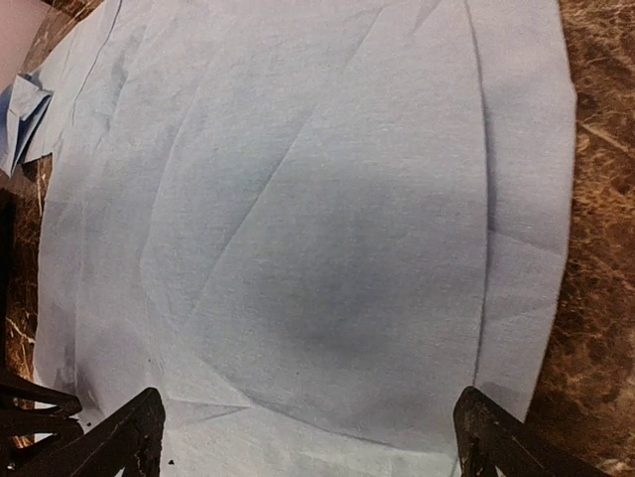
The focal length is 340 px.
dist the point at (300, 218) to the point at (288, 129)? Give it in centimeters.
3.9 cm.
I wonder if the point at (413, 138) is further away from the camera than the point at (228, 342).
No.
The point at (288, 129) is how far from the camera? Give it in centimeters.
14.0 cm.
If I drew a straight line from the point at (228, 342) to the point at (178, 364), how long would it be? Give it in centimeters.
3.7 cm.
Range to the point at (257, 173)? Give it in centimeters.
14.4 cm.
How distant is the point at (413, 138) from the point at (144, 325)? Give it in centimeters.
16.2 cm.
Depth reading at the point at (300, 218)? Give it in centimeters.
13.4 cm.
